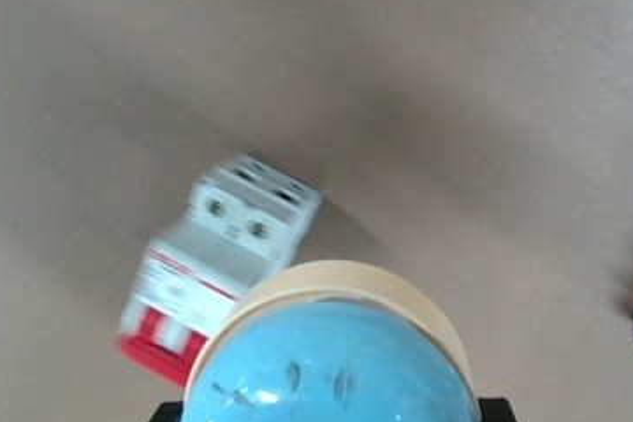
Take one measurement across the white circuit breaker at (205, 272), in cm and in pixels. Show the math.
Real size ~ 8.7 cm
Edge pixels: (137, 361), (282, 173)
Apparent size = sqrt((282 - 137)**2 + (361 - 173)**2) = 237 px
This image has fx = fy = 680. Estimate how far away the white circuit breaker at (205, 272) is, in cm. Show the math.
Distance = focal length * real size / apparent size = 680 * 8.7 / 237 = 25.0 cm
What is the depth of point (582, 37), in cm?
23.9
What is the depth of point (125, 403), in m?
0.34
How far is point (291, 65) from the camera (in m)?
0.27
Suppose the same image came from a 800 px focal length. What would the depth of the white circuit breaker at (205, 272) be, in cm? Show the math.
Distance = focal length * real size / apparent size = 800 * 8.7 / 237 = 29.4 cm
